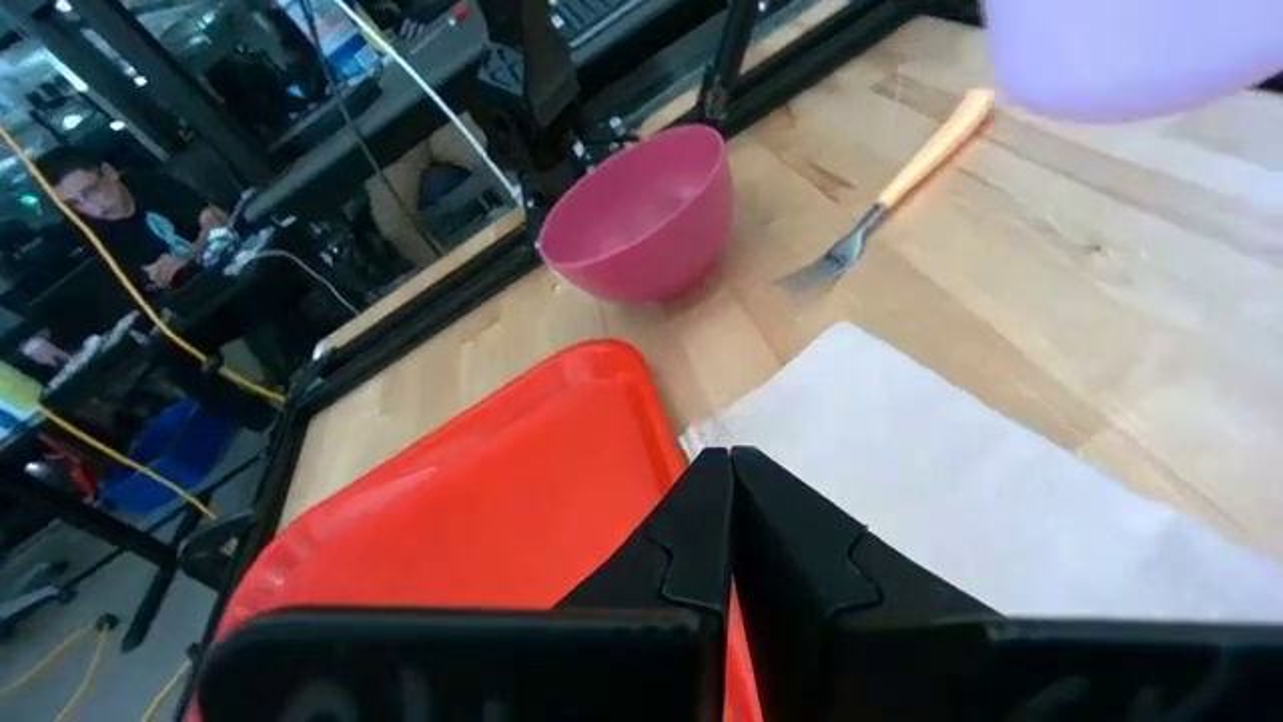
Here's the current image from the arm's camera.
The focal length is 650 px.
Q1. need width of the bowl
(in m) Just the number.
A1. 0.128

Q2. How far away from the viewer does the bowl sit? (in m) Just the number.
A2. 0.519

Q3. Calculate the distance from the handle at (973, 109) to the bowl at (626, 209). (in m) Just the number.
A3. 0.256

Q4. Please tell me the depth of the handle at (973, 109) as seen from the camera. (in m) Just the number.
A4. 0.434

